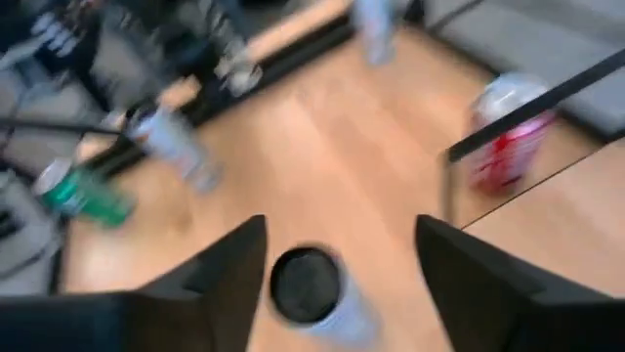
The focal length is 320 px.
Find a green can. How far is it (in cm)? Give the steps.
Pixel: (74, 192)
Endpoints: (72, 215), (96, 176)
Apparent span = sqrt((96 - 72)**2 + (215 - 176)**2) = 46 px
Physical span ~ 6.8 cm
Distance from the camera = focal length * physical span / apparent span = 320 * 6.8 / 46 = 47.3 cm
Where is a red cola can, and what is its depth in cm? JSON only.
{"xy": [500, 161], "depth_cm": 31.1}
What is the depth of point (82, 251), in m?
0.525
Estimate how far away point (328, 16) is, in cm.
68.0
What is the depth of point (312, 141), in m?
0.500
